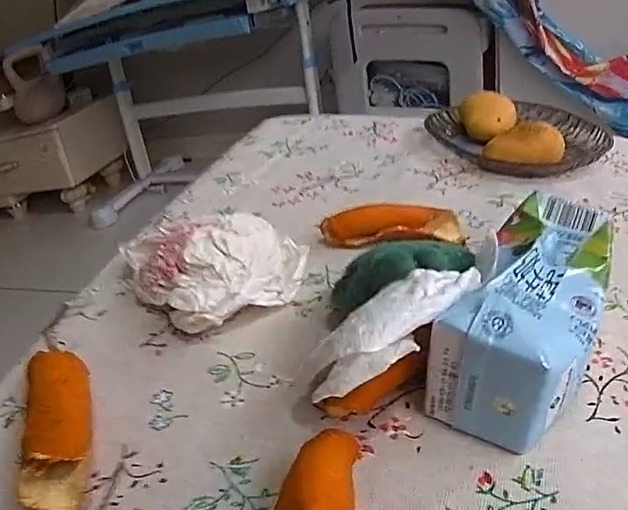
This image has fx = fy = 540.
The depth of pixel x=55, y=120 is 147.0 centimeters.
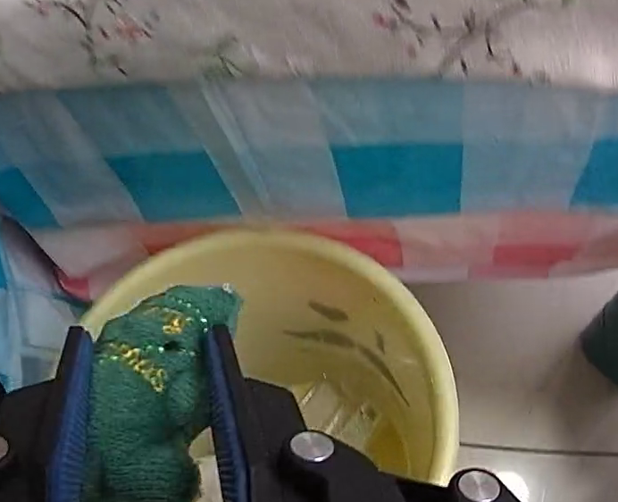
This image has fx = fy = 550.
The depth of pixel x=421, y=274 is 33.7 centimeters.
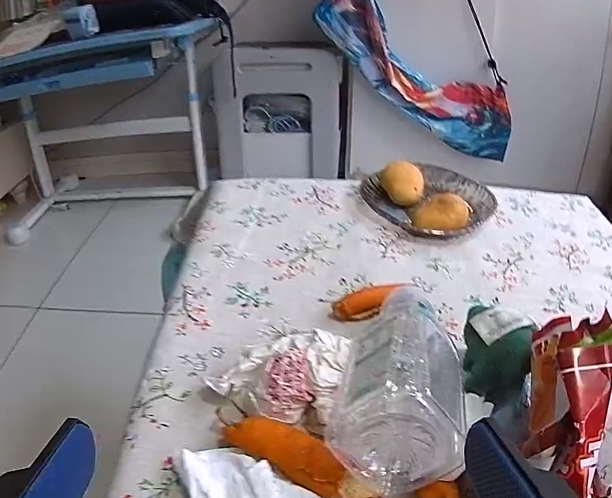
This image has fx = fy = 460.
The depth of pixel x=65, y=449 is 8.8 centimeters.
